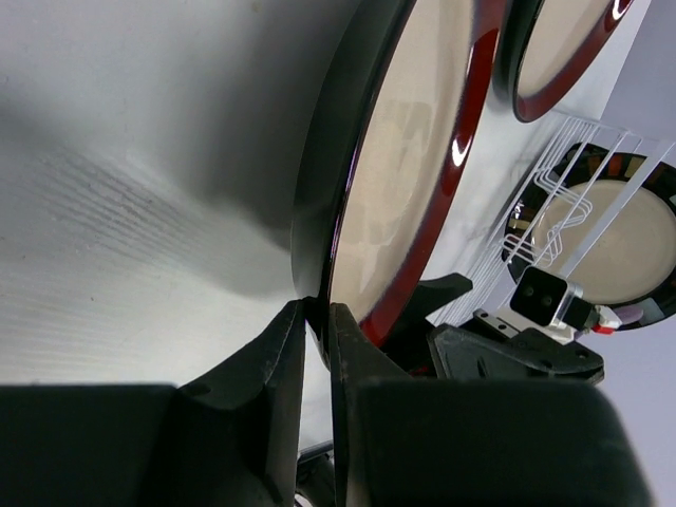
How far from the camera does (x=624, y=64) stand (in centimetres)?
61.5

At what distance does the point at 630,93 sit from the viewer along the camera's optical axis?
64.9cm

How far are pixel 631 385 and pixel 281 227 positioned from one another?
86.1 cm

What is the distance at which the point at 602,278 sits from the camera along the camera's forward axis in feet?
1.711

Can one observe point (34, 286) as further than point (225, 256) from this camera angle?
No

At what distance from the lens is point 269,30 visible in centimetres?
13.7

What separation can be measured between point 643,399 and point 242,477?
37.51 inches

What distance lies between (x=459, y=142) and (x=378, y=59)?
7.77 inches

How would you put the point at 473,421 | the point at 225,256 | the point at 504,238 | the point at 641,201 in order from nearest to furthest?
the point at 473,421 < the point at 225,256 < the point at 641,201 < the point at 504,238

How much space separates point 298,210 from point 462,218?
1.093 ft

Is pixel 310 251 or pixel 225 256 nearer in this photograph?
pixel 310 251

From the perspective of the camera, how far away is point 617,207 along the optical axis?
0.440m

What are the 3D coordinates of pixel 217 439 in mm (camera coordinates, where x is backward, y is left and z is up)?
(-49, 14, -22)

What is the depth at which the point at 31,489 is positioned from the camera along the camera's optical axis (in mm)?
29

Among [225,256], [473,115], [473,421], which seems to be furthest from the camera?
[473,115]

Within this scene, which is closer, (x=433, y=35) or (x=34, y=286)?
(x=34, y=286)

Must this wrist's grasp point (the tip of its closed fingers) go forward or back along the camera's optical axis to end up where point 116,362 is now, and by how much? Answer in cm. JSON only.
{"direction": "forward", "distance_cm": 3.1}

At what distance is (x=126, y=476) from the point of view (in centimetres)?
3.0

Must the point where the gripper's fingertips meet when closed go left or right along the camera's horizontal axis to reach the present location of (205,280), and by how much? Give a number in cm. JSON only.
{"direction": "left", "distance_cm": 5.4}

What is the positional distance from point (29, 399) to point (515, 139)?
0.457m

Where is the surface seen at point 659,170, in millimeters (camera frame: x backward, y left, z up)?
(-450, -360, 99)

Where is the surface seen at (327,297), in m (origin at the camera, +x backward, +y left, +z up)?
(-0.133, 0.002, -0.012)

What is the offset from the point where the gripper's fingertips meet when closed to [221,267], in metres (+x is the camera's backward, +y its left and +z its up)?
(-0.045, 0.047, 0.013)

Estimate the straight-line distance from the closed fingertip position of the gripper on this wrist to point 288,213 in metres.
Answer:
0.072

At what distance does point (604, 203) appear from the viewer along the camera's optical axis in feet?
1.582

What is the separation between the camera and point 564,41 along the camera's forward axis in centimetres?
32.5
